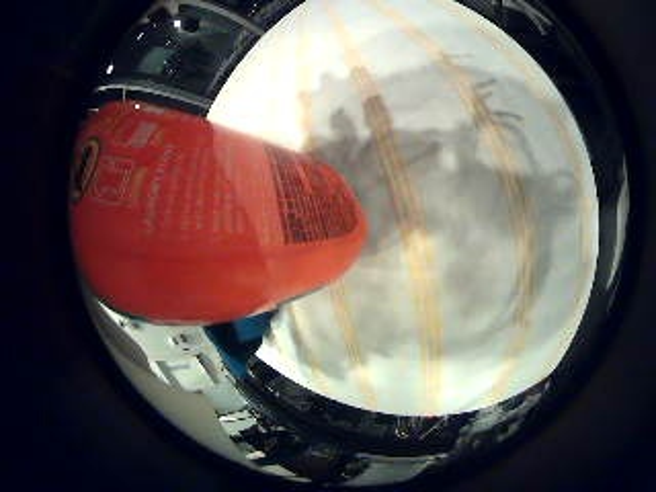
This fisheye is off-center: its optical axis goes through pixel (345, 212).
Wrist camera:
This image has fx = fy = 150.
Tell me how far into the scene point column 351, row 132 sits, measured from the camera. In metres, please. 0.11 meters
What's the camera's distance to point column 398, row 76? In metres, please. 0.10 meters
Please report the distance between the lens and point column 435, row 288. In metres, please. 0.08 meters
